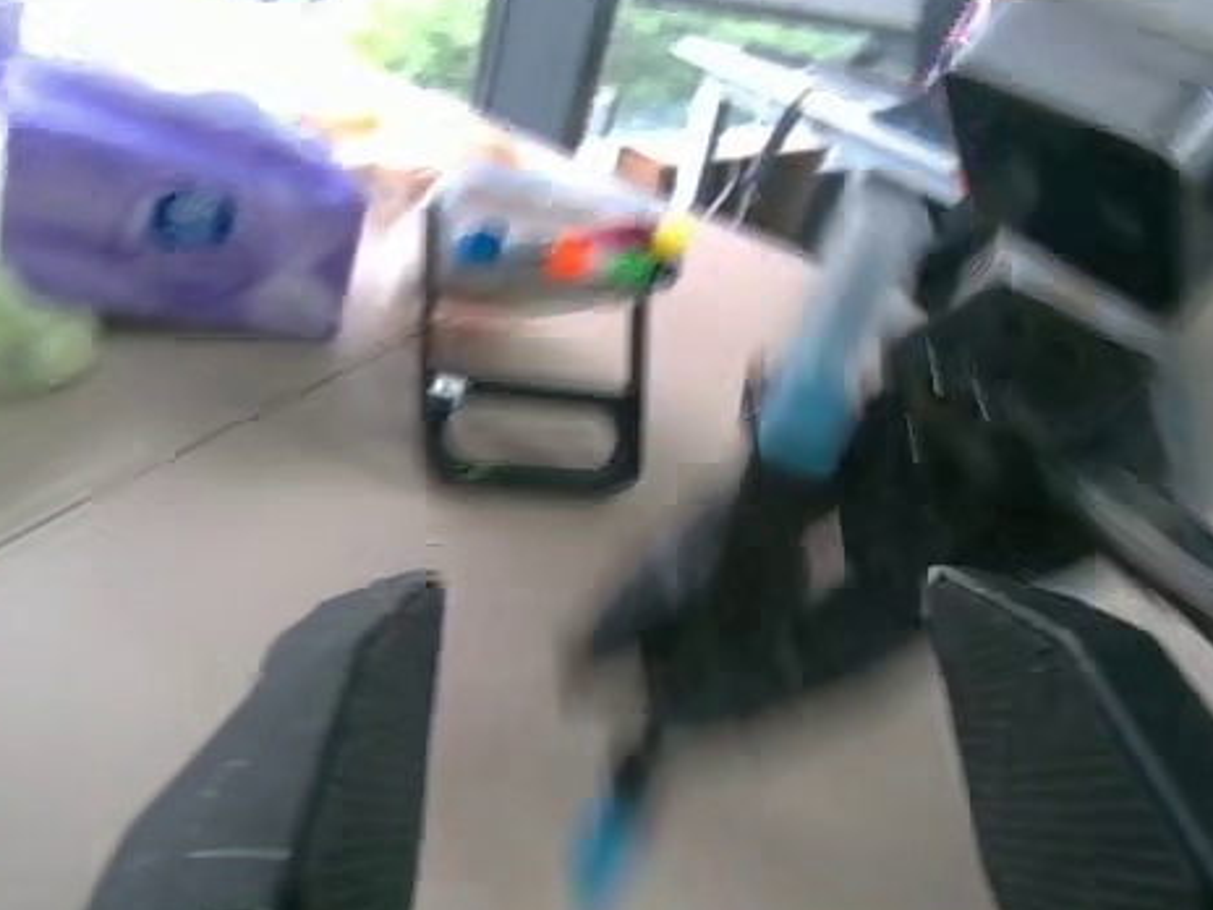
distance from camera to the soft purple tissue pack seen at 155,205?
33.0 cm

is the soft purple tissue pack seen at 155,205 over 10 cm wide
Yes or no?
no

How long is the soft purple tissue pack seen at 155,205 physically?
11.3 cm

